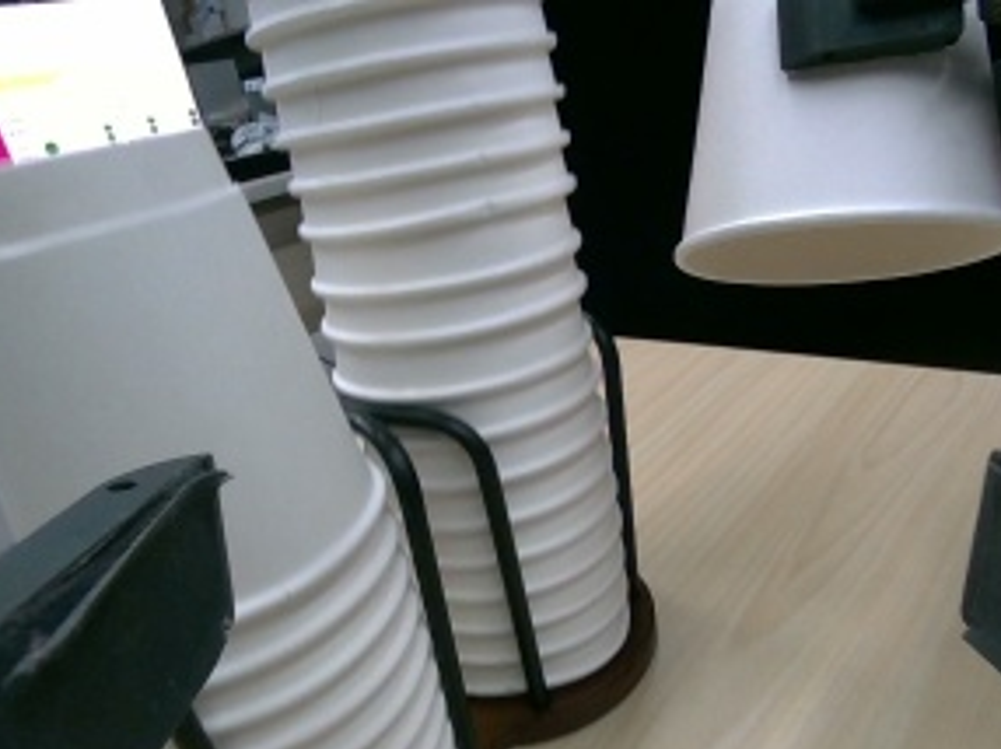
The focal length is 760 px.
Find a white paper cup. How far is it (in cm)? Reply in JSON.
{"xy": [848, 173], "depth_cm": 17.1}
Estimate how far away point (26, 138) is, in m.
1.639
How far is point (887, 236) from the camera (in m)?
0.182
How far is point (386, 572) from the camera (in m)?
0.194
